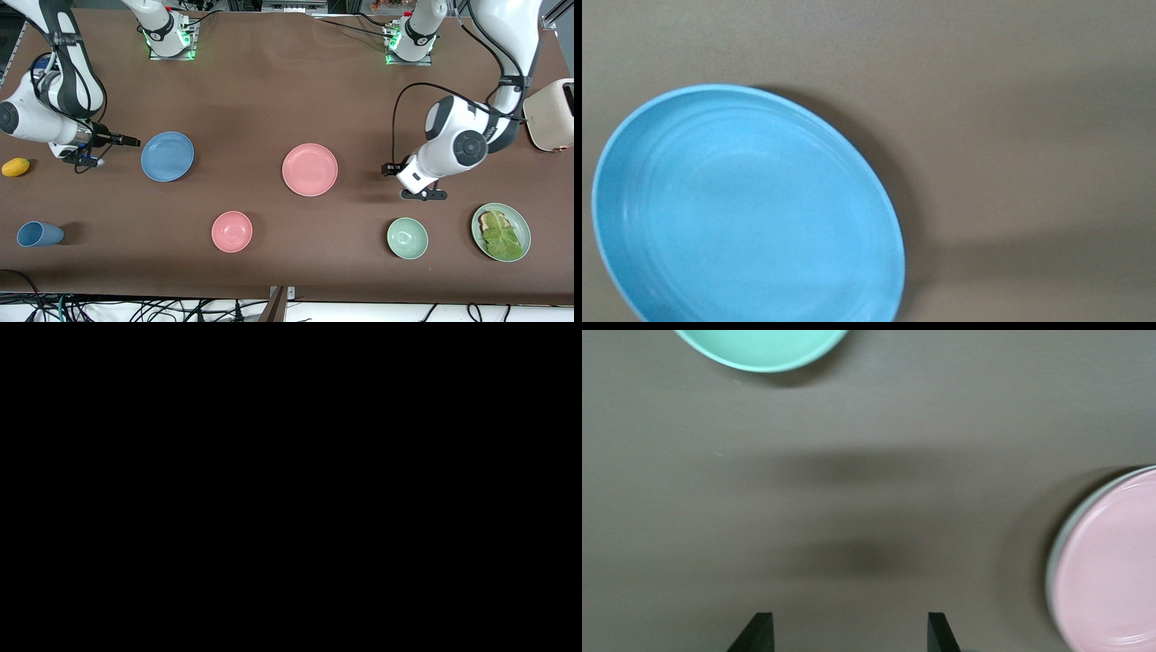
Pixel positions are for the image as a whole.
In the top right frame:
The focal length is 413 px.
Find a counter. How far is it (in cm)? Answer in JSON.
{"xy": [1060, 120], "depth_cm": 21.7}
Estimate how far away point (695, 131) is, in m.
0.25
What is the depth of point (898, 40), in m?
0.22
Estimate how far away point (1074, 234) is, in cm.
23.8
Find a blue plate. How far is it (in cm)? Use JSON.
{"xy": [747, 232], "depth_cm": 27.1}
